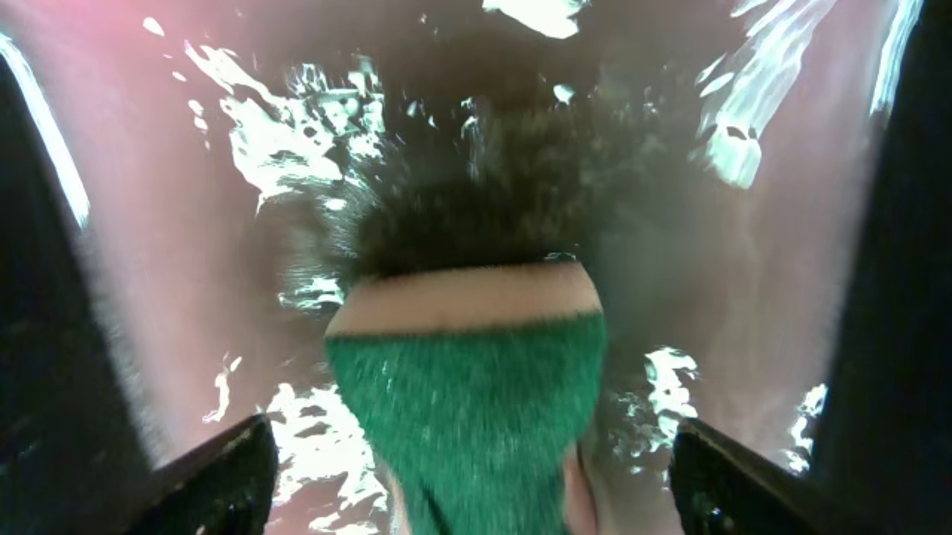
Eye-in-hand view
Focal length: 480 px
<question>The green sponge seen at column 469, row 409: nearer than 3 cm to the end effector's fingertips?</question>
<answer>yes</answer>
